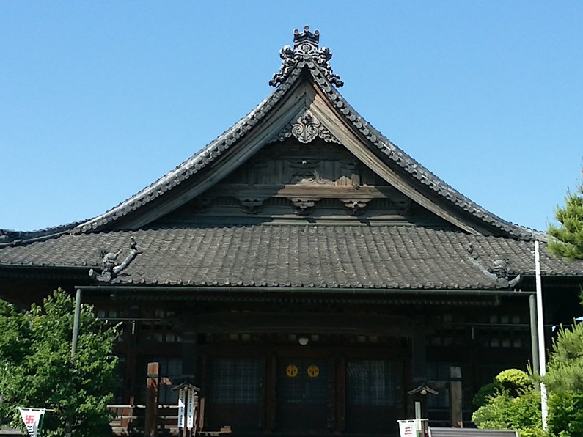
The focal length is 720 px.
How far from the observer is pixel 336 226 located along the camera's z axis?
20299 mm

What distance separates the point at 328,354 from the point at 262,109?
6.89m

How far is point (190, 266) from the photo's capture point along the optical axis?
55.6 feet

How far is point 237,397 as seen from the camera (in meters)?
18.4

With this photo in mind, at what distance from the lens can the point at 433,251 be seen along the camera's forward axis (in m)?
18.4

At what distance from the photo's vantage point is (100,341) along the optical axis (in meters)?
14.6

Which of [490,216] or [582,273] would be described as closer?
[582,273]

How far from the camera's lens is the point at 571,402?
552 inches

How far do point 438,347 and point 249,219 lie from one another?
245 inches

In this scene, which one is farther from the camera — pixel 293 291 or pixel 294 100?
pixel 294 100

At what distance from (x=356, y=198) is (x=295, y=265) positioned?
3987 mm

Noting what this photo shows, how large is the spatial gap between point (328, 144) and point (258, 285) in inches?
253

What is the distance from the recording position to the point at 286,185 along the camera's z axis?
20307mm

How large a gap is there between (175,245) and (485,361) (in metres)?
8.38

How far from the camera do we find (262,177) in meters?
20.5

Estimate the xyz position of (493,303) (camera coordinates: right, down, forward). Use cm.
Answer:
(450, 188, 1603)

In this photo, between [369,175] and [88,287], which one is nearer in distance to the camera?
[88,287]

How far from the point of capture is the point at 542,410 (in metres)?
13.7

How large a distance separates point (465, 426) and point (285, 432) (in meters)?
4.39

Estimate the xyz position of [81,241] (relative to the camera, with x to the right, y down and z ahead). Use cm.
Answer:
(-552, 60, 1910)

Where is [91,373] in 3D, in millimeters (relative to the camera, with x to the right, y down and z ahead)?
(-3861, 2990, 14068)
